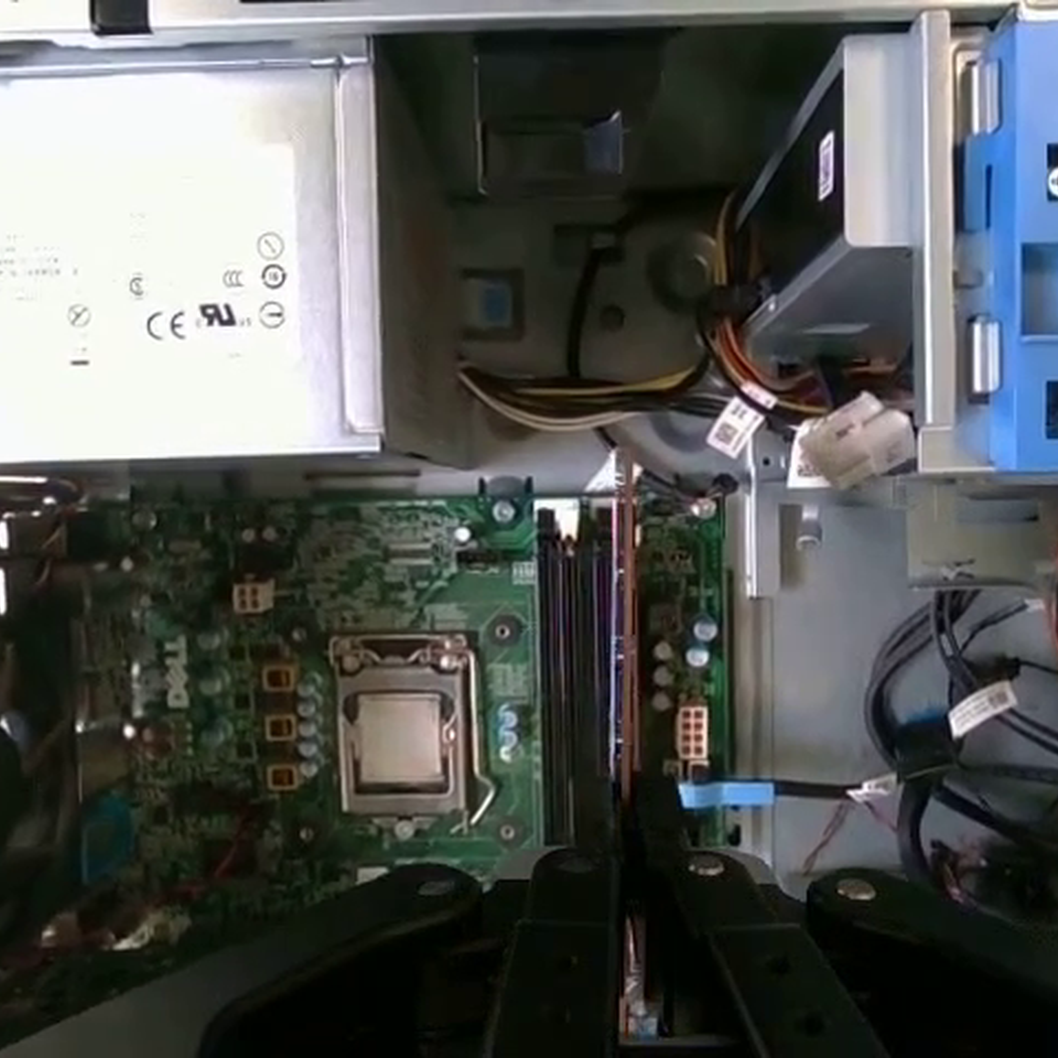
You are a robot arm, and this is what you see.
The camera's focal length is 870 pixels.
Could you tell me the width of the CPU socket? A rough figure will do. approx. 47 mm
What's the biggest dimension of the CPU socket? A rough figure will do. approx. 66 mm
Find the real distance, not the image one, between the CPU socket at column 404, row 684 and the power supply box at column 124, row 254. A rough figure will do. approx. 184 mm
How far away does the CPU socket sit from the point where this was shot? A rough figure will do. approx. 317 mm
